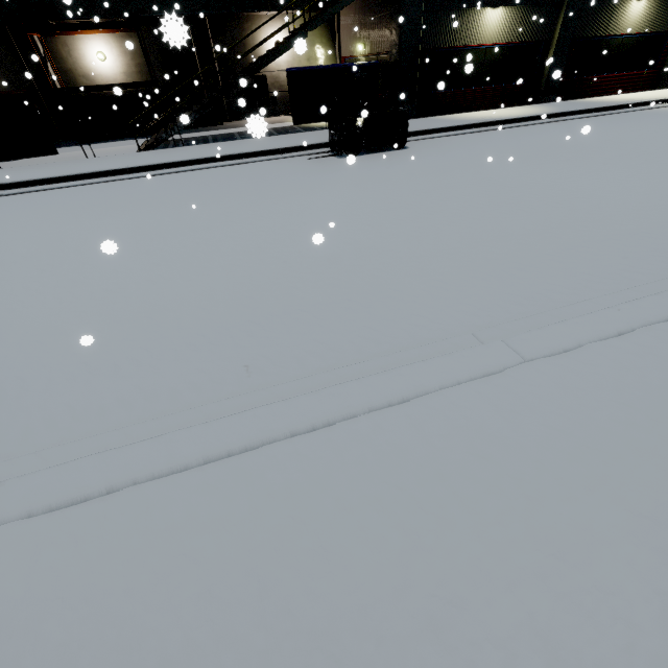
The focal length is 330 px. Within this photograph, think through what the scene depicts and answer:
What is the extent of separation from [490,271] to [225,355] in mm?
3763

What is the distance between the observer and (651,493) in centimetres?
207

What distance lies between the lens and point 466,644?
5.22ft

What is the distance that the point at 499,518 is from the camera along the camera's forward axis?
2012mm

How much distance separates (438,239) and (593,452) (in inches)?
166

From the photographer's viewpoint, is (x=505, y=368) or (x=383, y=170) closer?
(x=505, y=368)

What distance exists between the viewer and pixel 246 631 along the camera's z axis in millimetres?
1671

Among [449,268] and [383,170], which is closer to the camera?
[449,268]

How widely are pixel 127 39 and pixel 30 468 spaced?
75.1 feet

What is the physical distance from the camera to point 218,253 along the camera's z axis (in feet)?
19.2

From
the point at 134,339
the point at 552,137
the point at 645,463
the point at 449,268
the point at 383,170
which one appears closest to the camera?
the point at 645,463

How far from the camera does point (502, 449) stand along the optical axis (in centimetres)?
236

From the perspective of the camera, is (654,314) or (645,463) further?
(654,314)

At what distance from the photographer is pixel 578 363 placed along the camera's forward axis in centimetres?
293

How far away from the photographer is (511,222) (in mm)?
6074

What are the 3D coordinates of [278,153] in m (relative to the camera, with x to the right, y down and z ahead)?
(-1.98, -6.38, 11.84)

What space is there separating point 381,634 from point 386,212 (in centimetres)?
666

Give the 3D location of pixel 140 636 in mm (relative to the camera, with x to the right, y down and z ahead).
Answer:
(-974, 1520, 1680)

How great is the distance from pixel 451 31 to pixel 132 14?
563 inches

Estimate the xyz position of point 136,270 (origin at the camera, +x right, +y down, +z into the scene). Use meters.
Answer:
(-3.25, -1.04, 5.49)

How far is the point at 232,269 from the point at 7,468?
3.50 meters

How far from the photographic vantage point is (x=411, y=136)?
1291 centimetres

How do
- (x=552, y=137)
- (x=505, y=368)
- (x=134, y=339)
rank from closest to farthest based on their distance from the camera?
(x=505, y=368)
(x=134, y=339)
(x=552, y=137)
